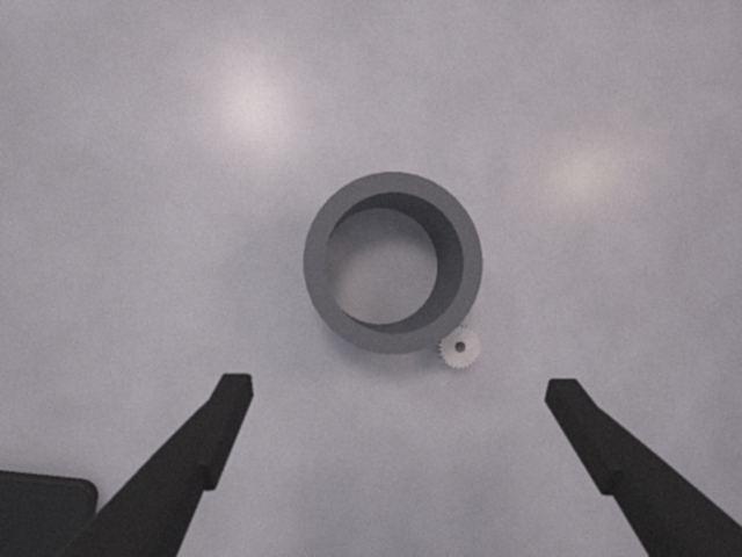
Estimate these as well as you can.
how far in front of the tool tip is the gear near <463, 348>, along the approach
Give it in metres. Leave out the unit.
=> 0.13
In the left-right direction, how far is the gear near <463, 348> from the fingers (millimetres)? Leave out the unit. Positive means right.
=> 52
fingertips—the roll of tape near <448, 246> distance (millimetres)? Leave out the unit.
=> 143
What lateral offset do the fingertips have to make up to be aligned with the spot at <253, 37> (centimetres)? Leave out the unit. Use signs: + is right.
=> -8
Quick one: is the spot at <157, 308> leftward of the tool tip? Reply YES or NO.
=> YES
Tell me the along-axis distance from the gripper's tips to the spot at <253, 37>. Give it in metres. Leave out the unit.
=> 0.20
